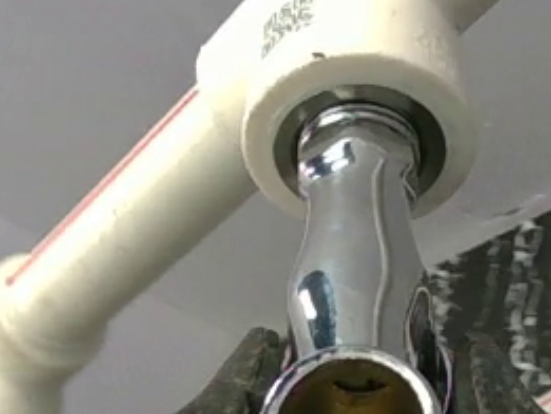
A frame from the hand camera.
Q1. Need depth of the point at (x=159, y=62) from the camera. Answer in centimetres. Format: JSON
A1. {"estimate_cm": 72.1}

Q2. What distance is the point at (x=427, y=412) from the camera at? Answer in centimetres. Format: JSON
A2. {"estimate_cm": 10.7}

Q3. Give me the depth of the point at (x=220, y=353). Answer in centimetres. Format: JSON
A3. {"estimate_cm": 102.9}

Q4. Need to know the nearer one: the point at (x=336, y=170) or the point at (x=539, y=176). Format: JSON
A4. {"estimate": "point at (x=336, y=170)"}

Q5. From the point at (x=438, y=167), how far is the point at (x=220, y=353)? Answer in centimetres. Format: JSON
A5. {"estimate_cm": 89.5}

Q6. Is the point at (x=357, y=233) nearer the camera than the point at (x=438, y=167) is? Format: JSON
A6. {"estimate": true}

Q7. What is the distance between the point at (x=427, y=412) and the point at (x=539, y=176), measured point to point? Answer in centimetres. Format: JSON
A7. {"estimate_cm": 63.6}

